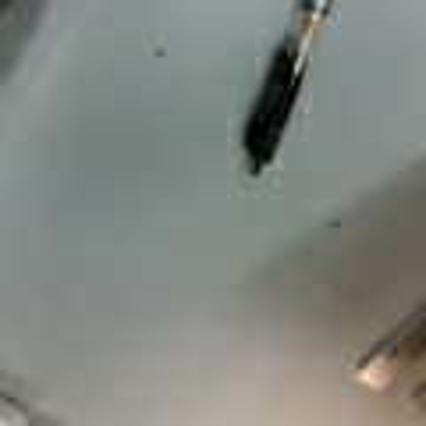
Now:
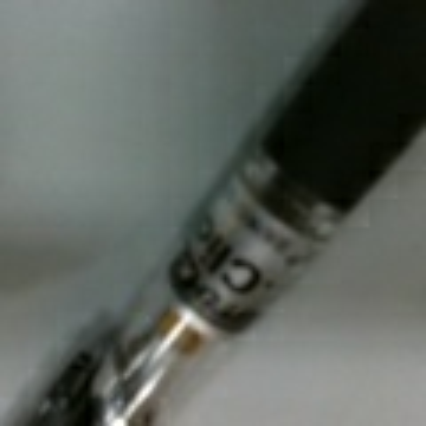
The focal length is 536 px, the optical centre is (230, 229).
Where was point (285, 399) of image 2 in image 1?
[342, 53]
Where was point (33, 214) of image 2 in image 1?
[257, 11]
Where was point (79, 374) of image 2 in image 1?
[280, 57]
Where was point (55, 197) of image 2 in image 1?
[262, 3]
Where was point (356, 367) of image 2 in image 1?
[361, 33]
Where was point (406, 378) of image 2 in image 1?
[377, 31]
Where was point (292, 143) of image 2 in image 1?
out of view
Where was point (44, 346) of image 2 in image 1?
[265, 58]
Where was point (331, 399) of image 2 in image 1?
[357, 48]
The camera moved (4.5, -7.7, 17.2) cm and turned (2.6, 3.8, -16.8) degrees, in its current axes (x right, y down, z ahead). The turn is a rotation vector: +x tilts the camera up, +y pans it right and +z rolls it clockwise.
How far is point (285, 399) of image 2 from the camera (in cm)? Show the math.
Same point in image 1: (342, 53)
Lens distortion: small
Without the rotation = (342, 53) rotated by (-2.6, -3.8, 16.8) degrees = (346, 115)
Disparity in y = 115 − 399 = -284 px
Pixels from centre = 115 − 229 = -114 px
Depth = (focal length × move down − pixels from centre × move ahead) / disparity = (536 × (-7.7) − (-114) × 17.2) / (-284) = (-4127.2 − (-1960.8)) / (-284) = -2166.4 / (-284) = 7.6 cm
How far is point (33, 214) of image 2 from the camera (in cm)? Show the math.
Same point in image 1: (257, 11)
Lens distortion: small
Without the rotation = (257, 11) rotated by (-2.6, -3.8, 16.8) degrees = (279, 51)
Disparity in x = 279 − 33 = 246 px
Pixels from centre = 279 − 230 = 49 px
Depth = (focal length × move right − pixels from centre × move ahead) / disparity = (536 × 4.5 − 49 × 17.2) / 246 = (2412 − 842.8) / 246 = 1569.2 / 246 = 6.4 cm
